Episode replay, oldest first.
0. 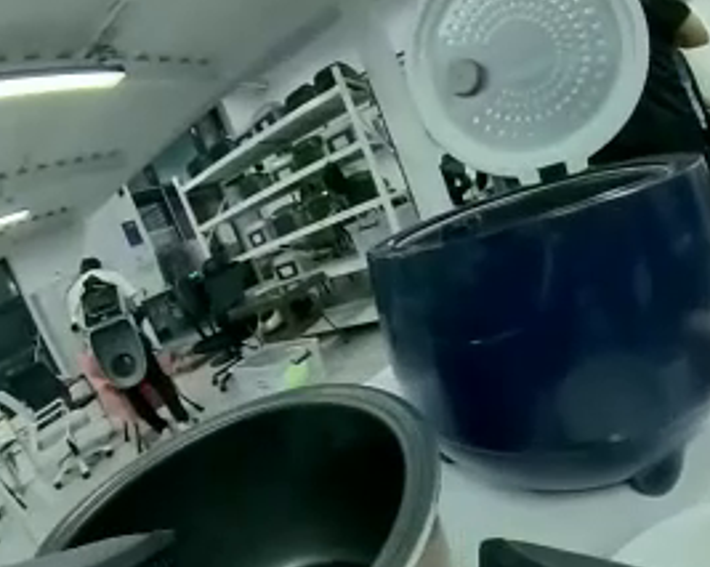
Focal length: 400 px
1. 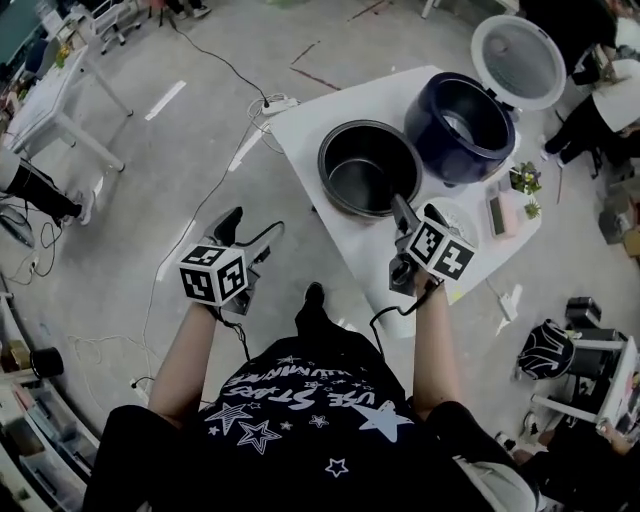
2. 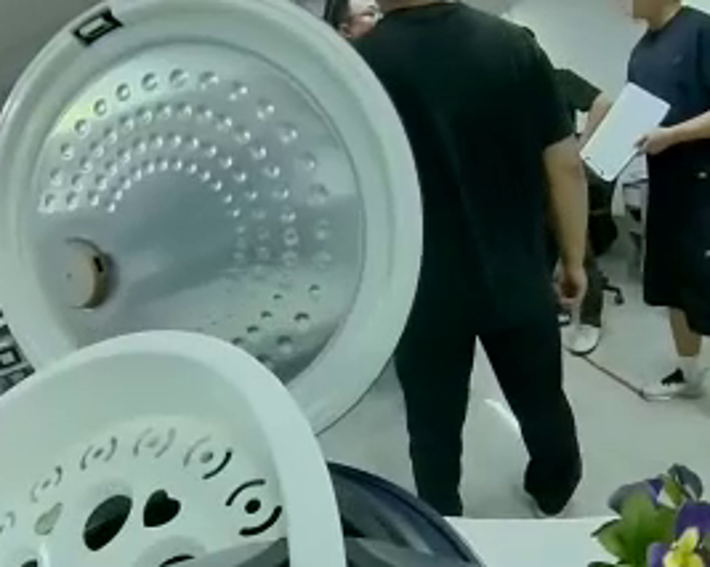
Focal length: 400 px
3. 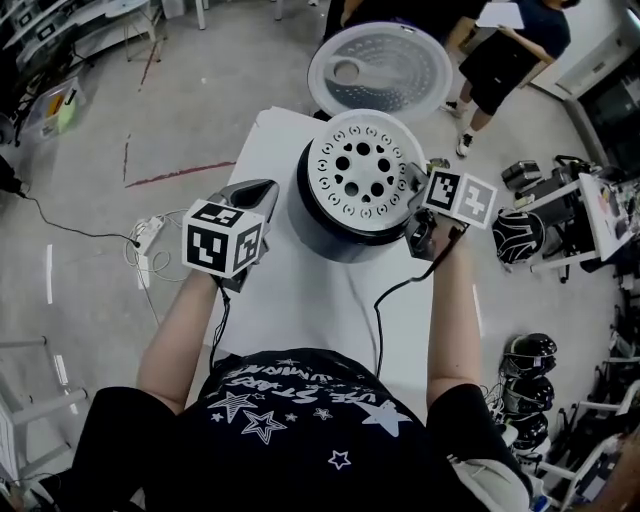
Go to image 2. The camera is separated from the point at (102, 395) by 0.14 meters.
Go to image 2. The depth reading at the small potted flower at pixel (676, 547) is 0.15 meters.
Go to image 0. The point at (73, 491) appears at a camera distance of 2.21 meters.
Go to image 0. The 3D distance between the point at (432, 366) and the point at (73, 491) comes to 3.14 meters.
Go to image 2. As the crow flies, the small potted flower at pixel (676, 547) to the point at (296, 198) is 0.27 meters.
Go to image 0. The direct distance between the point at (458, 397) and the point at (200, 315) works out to 3.66 meters.
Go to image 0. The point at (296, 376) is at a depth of 2.54 meters.
